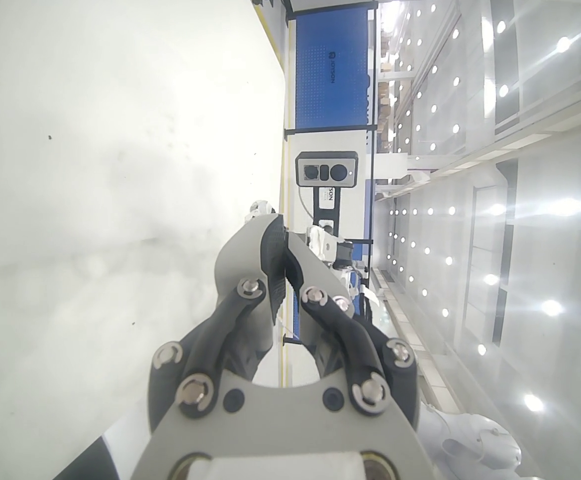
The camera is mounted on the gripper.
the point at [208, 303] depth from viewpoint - 37 cm.
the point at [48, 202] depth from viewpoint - 15 cm.
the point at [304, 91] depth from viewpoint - 291 cm.
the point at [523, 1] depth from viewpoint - 288 cm.
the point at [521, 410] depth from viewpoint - 374 cm.
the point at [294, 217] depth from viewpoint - 318 cm.
